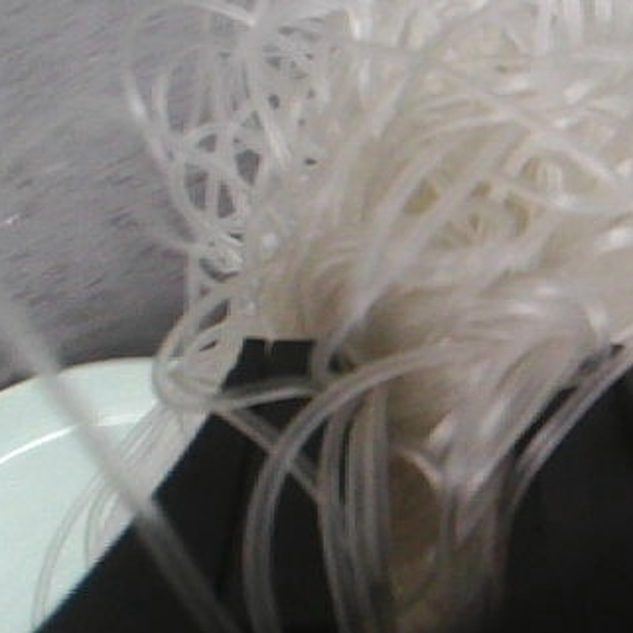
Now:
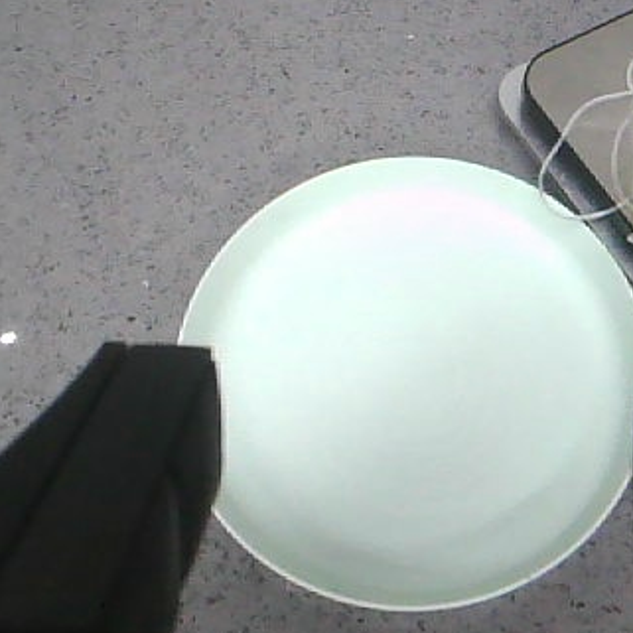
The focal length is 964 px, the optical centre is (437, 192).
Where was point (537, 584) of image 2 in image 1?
out of view
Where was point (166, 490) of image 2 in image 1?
on the gripper
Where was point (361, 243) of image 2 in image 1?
[36, 489]
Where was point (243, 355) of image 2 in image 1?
out of view
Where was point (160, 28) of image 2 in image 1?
out of view
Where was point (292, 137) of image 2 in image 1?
out of view
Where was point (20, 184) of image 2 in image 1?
out of view
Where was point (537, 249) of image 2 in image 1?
hidden
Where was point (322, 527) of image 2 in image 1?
out of view
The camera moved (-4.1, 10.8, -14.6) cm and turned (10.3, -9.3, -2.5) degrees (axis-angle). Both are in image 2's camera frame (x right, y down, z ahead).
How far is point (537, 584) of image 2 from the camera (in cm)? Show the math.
Same point in image 1: out of view, so can't triangulate
Depth: about 34.8 cm
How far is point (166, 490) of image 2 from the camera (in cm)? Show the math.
Same point in image 1: it moves with the camera, so can't triangulate
Depth: about 9.1 cm
